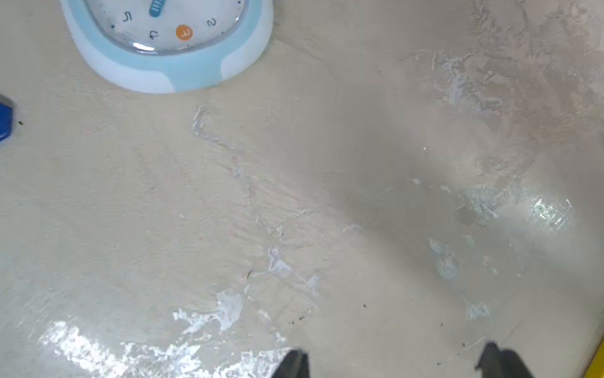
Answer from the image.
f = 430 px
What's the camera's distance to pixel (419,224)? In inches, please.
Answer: 11
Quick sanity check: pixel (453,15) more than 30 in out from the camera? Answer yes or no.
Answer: no
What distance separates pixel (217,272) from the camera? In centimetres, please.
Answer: 27
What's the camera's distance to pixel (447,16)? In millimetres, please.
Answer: 282
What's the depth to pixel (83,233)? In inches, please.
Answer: 10
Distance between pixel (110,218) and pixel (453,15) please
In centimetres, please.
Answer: 24
